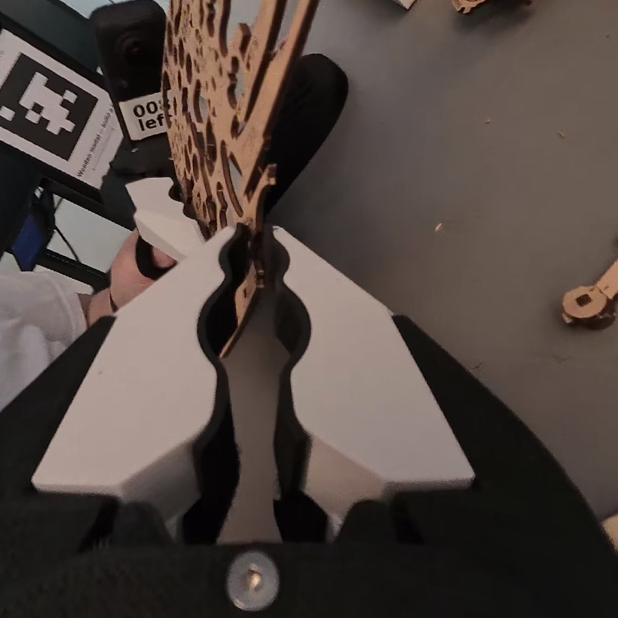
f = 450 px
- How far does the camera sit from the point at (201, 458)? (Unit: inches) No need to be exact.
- around 3 inches
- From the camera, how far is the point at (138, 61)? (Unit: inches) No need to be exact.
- around 10 inches
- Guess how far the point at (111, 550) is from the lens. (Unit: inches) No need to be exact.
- around 2 inches
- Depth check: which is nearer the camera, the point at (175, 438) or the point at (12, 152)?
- the point at (175, 438)
